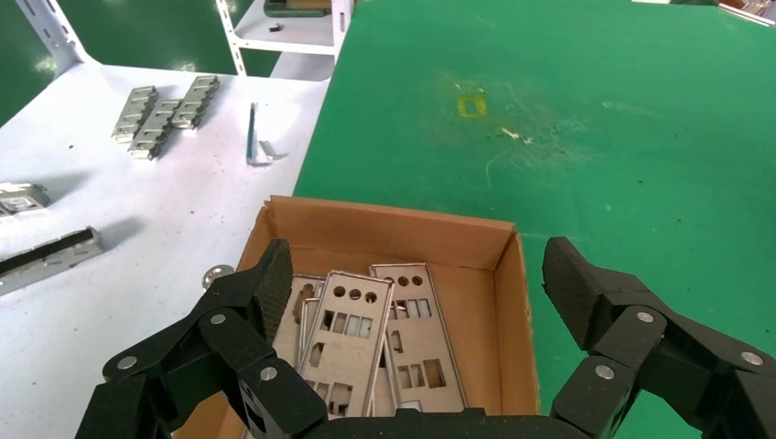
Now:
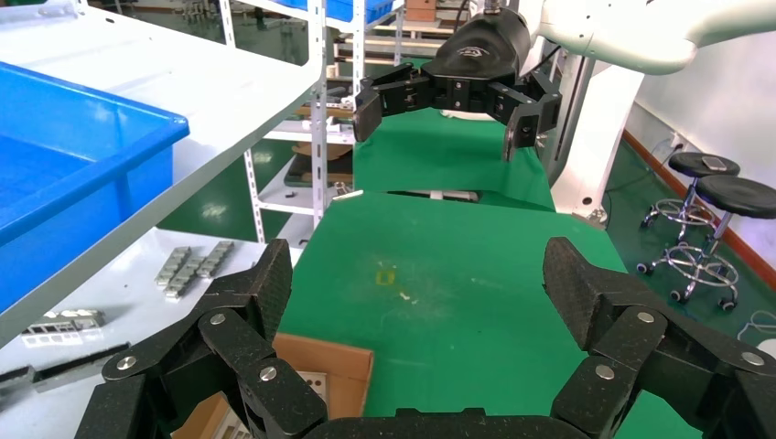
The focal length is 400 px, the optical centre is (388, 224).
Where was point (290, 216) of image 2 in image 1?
[280, 55]
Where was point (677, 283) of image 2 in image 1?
hidden
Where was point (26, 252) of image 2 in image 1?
out of view
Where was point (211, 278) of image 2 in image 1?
[196, 129]
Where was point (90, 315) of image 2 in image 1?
[21, 190]
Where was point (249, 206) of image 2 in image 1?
[224, 51]
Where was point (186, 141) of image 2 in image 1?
out of view
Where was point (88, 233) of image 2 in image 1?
out of view
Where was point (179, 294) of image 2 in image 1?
[153, 153]
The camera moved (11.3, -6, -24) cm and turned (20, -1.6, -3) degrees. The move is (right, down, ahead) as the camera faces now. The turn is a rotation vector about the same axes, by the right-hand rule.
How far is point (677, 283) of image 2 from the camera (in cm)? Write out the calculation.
Match in image 1: hidden, so can't triangulate
Depth by eye ≈ 205.9 cm
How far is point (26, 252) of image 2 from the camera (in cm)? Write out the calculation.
Match in image 1: out of view, so can't triangulate
Depth by eye ≈ 24.4 cm
